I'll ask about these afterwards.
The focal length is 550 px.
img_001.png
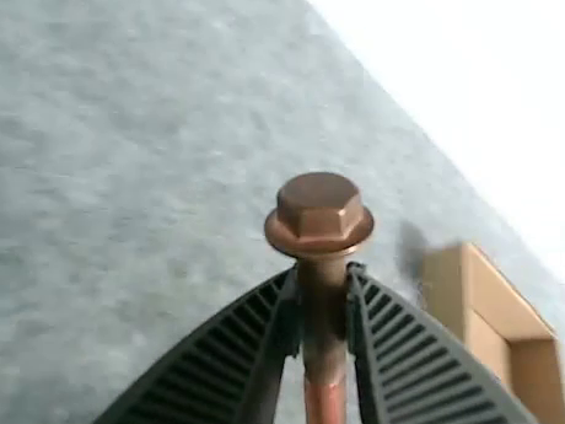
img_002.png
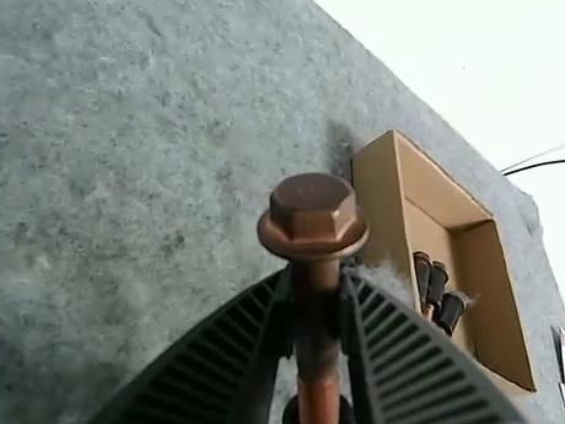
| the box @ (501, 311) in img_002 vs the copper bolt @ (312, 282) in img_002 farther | the box |
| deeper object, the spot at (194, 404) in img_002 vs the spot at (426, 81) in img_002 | the spot at (426, 81) in img_002 |
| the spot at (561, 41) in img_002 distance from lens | 56.3 centimetres |
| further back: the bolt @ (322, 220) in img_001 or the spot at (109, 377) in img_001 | the spot at (109, 377) in img_001 |
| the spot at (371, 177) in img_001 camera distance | 43.5 centimetres |
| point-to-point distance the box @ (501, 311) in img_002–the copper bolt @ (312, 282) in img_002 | 35.9 centimetres |
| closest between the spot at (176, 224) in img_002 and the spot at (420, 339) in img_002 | the spot at (420, 339) in img_002 |
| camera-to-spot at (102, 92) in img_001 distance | 26.3 centimetres |
